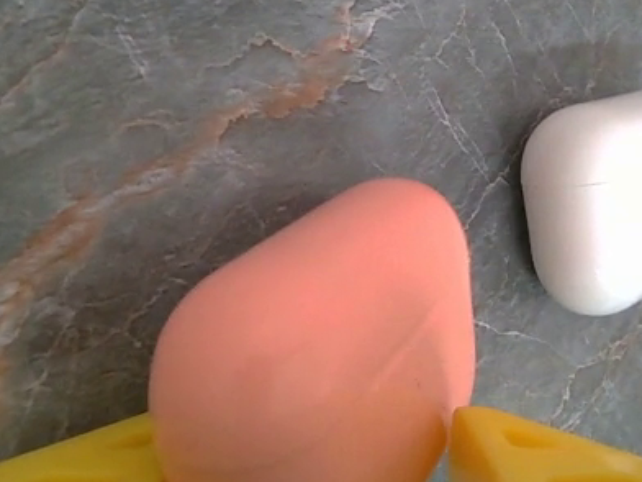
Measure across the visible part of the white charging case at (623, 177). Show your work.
Real span ~ 4.2 cm
Edges: (612, 99), (640, 299)
Span in the image = sqrt((640 - 612)**2 + (299 - 99)**2) = 202 px
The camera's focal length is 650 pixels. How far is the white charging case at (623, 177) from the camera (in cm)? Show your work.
Depth = focal length * real span / span in the image = 650 * 4.2 / 202 = 13.5 cm
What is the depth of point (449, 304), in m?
0.087
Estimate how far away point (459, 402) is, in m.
0.090
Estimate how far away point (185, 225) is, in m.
0.095
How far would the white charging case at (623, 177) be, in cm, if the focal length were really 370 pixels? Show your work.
Depth = focal length * real span / span in the image = 370 * 4.2 / 202 = 7.7 cm
